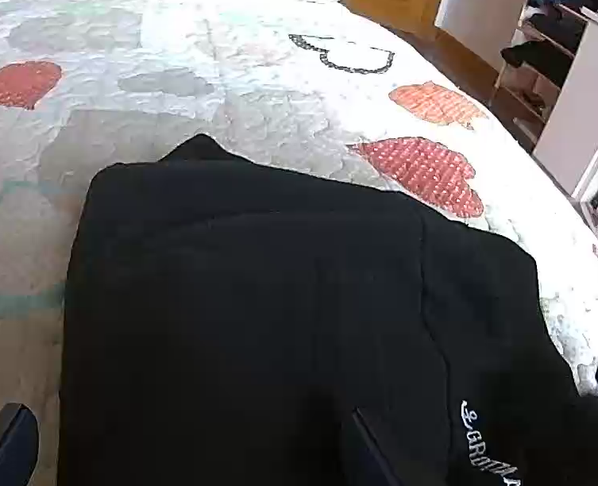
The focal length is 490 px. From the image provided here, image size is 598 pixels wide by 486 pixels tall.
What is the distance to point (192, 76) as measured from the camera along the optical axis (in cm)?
35.5

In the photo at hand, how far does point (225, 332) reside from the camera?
0.443 feet

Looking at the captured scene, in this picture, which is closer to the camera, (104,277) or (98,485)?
(98,485)

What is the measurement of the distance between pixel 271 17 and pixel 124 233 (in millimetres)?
449

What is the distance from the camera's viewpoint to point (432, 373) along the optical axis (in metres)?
0.147

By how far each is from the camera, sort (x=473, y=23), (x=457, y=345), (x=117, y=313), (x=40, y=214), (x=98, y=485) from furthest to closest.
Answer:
(x=473, y=23)
(x=40, y=214)
(x=457, y=345)
(x=117, y=313)
(x=98, y=485)

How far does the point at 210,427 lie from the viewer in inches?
4.50

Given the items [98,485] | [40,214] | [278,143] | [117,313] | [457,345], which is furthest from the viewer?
[278,143]

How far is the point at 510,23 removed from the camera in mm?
2380

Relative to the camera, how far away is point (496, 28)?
8.208 feet

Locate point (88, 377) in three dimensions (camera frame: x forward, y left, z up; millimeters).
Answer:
(120, 56, -36)

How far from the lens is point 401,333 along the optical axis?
152 mm

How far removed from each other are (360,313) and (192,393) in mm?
59

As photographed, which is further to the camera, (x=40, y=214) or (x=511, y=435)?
(x=40, y=214)

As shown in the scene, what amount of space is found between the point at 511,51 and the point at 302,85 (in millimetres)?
2112

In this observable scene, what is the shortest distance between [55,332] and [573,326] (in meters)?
0.260

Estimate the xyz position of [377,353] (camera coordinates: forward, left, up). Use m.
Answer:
(0.145, -0.025, -0.033)

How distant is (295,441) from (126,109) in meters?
0.250

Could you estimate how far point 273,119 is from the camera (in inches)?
12.57

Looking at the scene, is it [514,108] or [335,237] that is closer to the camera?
[335,237]

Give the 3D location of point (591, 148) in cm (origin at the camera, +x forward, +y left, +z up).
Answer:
(140.0, -98.8, 32.9)

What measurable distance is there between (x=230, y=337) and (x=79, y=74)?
0.935ft

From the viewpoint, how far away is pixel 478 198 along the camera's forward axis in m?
0.311
